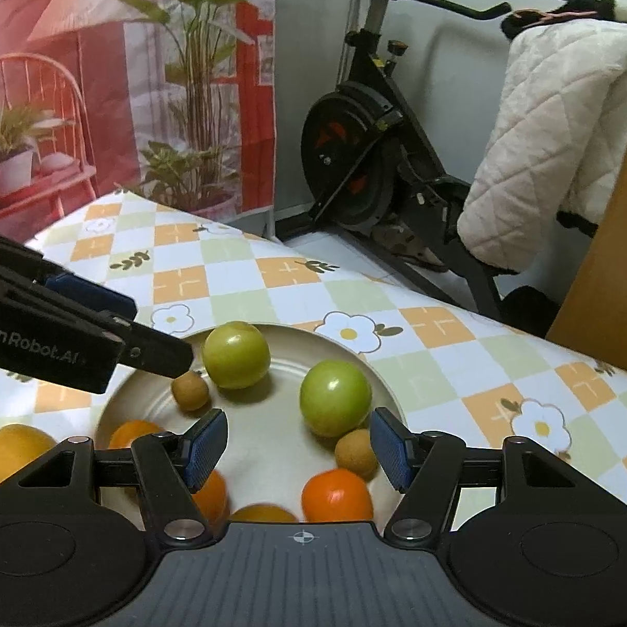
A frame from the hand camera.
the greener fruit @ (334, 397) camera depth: 22.8 cm
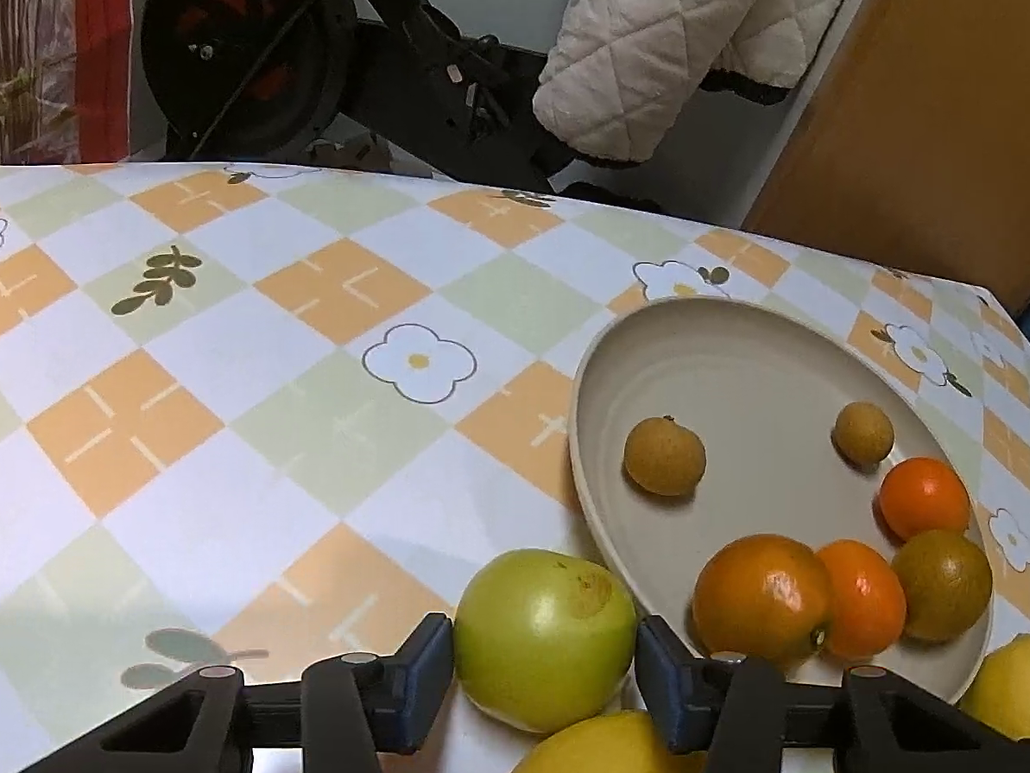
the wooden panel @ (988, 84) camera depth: 40.2 cm
